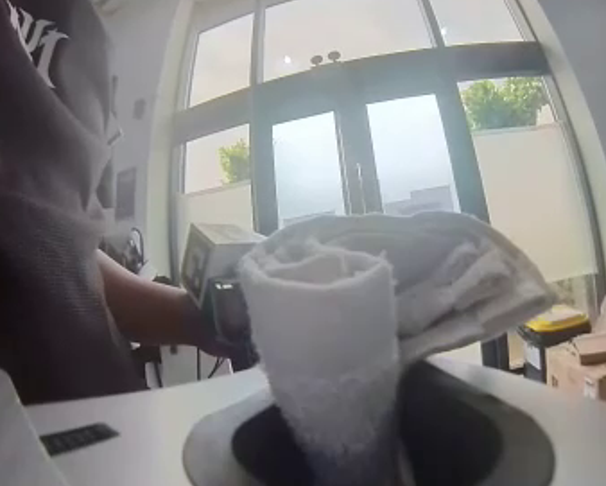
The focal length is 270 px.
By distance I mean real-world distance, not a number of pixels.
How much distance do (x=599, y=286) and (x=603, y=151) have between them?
1.020 m

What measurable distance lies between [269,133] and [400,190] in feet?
4.006

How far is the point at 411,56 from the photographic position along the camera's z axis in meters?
1.823

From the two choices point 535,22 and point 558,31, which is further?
point 535,22

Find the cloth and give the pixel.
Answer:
(370, 293)

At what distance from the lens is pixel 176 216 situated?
2.546m

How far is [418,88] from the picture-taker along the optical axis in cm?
181.8

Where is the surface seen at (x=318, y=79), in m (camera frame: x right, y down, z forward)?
(0.077, -1.373, 2.076)

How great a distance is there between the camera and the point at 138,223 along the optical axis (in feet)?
7.487

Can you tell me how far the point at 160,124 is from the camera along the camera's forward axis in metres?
2.448

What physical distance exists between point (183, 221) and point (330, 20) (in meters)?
2.384

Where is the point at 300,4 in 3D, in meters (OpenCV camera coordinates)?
(-0.168, -2.509, 2.324)

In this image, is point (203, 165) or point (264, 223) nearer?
point (264, 223)

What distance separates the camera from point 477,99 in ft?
5.560

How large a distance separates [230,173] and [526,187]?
2457 millimetres

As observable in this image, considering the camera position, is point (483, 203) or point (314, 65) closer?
point (483, 203)

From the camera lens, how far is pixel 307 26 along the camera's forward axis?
88.86 inches

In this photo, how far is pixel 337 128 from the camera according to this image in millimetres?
2029
